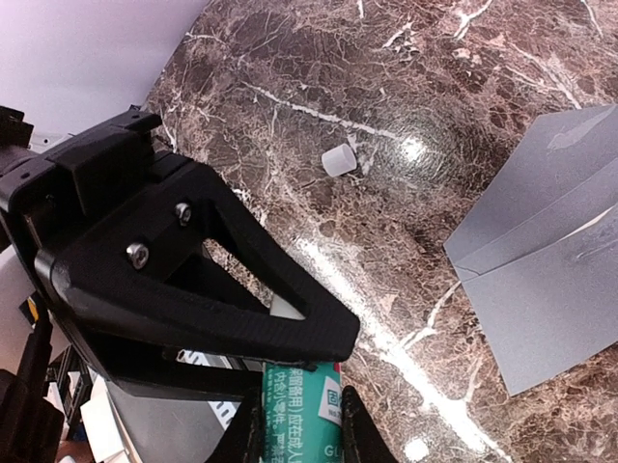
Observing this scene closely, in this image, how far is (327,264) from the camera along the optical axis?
0.29 m

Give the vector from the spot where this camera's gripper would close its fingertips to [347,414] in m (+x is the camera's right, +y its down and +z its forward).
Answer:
(0.011, -0.006, -0.019)

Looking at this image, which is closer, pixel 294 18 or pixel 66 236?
pixel 66 236

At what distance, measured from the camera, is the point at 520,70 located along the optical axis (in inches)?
8.07

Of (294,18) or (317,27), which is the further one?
(294,18)

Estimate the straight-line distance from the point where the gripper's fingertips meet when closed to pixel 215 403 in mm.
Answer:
313

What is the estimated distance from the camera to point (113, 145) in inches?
3.51

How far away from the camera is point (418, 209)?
0.25 m

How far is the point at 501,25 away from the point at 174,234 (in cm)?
30.6

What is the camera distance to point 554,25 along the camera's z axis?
0.606 ft

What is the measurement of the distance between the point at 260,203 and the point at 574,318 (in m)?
0.30

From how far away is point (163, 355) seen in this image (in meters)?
0.11

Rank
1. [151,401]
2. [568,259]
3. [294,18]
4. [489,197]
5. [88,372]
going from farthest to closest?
[88,372] → [151,401] → [294,18] → [489,197] → [568,259]

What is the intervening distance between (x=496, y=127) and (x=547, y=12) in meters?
0.13

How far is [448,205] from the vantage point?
235mm

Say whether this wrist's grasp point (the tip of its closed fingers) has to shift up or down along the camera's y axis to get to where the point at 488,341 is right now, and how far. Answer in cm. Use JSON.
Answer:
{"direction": "down", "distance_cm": 2.6}

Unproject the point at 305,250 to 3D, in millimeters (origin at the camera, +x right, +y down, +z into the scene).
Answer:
(5, 17, 307)

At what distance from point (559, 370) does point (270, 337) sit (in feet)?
0.72

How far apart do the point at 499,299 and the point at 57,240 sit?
247 mm

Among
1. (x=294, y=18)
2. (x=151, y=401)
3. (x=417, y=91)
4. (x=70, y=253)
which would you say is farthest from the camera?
(x=151, y=401)

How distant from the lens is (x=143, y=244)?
84 mm

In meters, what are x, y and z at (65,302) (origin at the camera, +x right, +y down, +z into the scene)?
(-0.064, 0.019, 0.073)

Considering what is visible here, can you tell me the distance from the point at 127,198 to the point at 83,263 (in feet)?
0.10

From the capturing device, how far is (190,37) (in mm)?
510

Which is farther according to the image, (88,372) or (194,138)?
(88,372)

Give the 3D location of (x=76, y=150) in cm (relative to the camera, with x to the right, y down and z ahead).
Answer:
(-6.7, -2.5, 8.2)

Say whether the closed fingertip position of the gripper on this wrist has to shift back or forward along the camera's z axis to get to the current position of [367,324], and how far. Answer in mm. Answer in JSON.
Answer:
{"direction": "forward", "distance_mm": 168}
